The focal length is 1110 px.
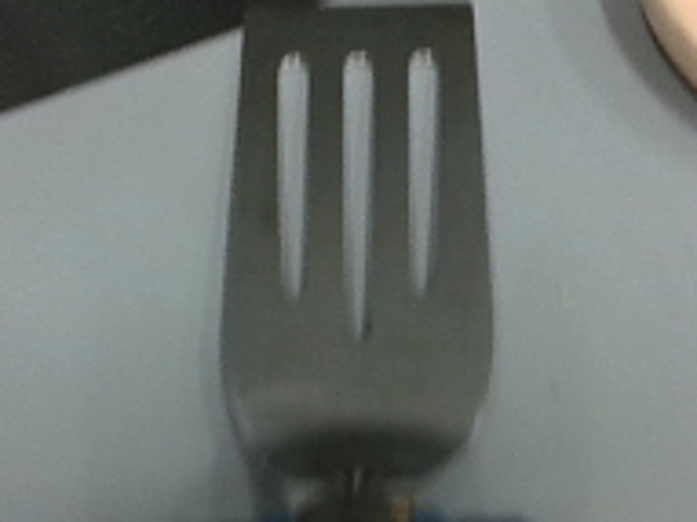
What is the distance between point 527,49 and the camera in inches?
7.86

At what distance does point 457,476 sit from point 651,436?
3.0 cm

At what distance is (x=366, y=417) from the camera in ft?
0.540

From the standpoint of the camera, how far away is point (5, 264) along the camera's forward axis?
0.608 feet

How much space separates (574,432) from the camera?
16.8 cm

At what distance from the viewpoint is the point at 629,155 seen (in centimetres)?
18.9

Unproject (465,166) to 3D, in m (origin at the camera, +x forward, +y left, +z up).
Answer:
(0.186, -0.020, 0.016)

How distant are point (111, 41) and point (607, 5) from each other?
0.883 feet

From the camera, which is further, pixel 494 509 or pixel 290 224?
pixel 290 224

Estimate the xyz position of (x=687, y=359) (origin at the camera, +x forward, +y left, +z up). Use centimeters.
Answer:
(17.2, -5.3, -1.5)

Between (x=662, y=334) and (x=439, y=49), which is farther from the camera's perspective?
(x=439, y=49)

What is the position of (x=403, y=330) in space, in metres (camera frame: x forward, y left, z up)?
(0.172, -0.008, -0.011)

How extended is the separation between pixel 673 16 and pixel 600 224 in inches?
1.41

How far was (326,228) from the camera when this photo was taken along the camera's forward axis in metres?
0.183

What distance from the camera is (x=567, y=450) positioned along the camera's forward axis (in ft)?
0.546

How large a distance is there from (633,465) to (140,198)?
0.091m

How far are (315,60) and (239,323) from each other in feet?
0.170

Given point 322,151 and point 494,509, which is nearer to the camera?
point 494,509

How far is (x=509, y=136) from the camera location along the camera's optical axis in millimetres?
192

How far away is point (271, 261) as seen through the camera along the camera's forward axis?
0.180 metres

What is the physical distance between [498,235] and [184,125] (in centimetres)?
5.7
